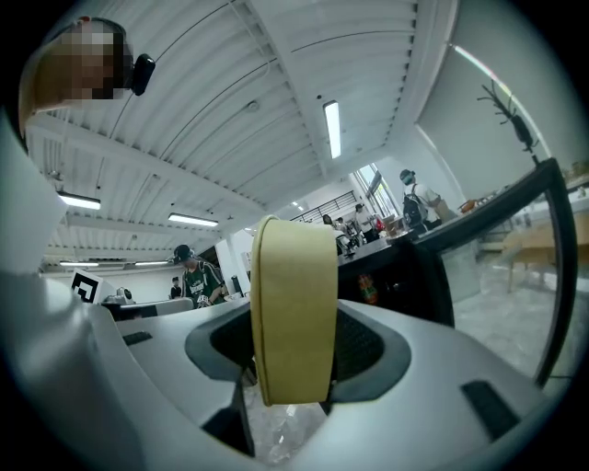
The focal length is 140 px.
**Question:** Please identify which of the point at (289,160) and the point at (197,117) is nearest the camera.
**Answer:** The point at (197,117), by the look of it.

**Question:** Please identify which of the point at (354,142) and the point at (376,154) is nearest the camera.
**Answer:** The point at (354,142), by the look of it.

**Question:** Please identify which of the point at (309,166) and the point at (253,109) is nearest the camera.
**Answer:** The point at (253,109), by the look of it.

**Question:** What distance is the point at (420,182) from the camera at, in m?
**Answer:** 2.40 m, roughly.

**Question:** What's the length of the vector from the point at (420,182) to the point at (309,166), in m?
**Answer:** Looks like 2.54 m.

